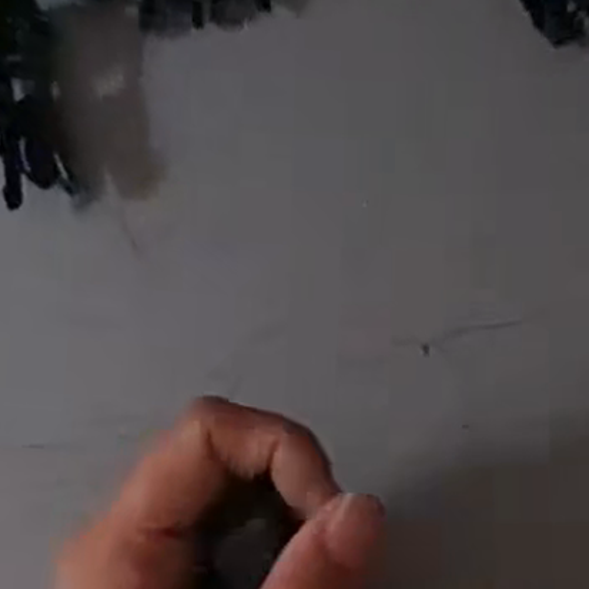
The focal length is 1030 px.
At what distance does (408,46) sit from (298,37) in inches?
1.33

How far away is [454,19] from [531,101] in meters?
0.04

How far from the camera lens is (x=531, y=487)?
291 millimetres

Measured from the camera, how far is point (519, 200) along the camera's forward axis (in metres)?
0.30

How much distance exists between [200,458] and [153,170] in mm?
117

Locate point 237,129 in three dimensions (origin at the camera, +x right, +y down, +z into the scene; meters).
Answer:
(-0.017, -0.050, 0.318)

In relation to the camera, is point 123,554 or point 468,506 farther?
point 468,506

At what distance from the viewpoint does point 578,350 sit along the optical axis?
0.972 ft

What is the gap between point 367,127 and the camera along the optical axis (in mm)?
314

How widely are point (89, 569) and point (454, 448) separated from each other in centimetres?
11.5

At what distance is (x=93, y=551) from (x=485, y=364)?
12.8cm

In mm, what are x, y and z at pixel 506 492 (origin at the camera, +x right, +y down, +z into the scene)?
(61, 57, 292)

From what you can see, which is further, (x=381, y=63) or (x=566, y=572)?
(x=381, y=63)

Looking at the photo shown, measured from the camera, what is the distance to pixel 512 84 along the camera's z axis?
30.9cm

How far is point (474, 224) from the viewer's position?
0.30 m

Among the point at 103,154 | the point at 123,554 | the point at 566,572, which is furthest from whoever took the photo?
the point at 103,154

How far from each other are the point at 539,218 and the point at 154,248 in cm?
11.5

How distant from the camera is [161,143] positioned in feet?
1.04

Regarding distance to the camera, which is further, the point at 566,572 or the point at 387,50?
the point at 387,50

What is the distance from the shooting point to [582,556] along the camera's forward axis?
285 mm

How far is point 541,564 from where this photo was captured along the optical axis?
0.28 m

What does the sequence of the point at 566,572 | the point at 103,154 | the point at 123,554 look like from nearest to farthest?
the point at 123,554 → the point at 566,572 → the point at 103,154

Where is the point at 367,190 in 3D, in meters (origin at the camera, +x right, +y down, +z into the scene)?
(0.022, -0.032, 0.313)
